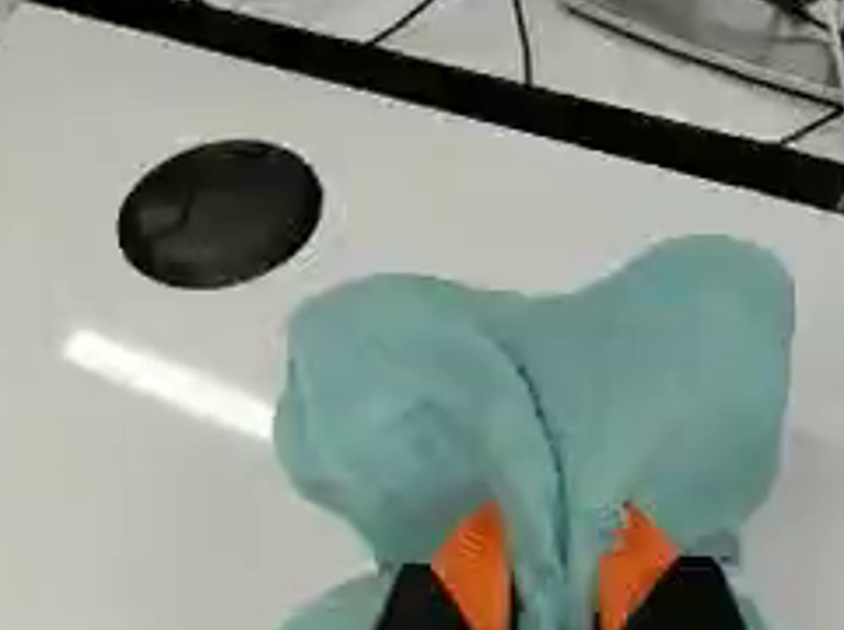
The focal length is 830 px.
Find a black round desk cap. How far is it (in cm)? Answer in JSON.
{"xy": [215, 218], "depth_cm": 37.3}
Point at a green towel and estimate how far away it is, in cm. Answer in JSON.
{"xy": [439, 397], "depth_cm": 16.9}
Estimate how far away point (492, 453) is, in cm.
16.6
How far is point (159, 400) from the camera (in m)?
0.327
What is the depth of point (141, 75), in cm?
42.6
